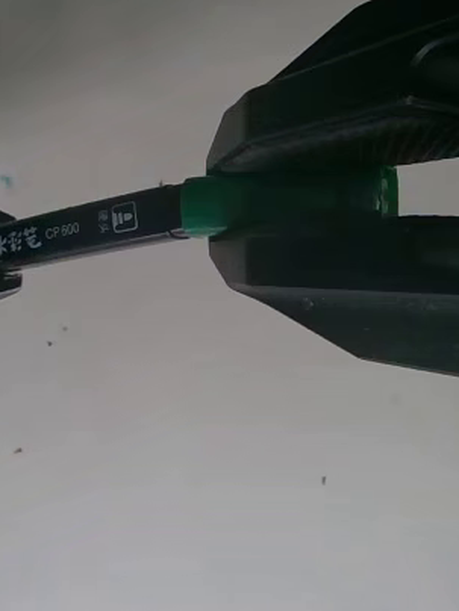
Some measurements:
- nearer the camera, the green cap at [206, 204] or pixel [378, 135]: pixel [378, 135]
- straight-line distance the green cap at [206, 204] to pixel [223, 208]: 0.3 centimetres
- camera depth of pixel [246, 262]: 7.7 centimetres
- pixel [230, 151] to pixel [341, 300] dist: 2.7 centimetres
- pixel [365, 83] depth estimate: 6.3 centimetres
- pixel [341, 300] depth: 6.8 centimetres
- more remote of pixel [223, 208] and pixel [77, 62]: pixel [77, 62]
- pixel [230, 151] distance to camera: 8.1 centimetres
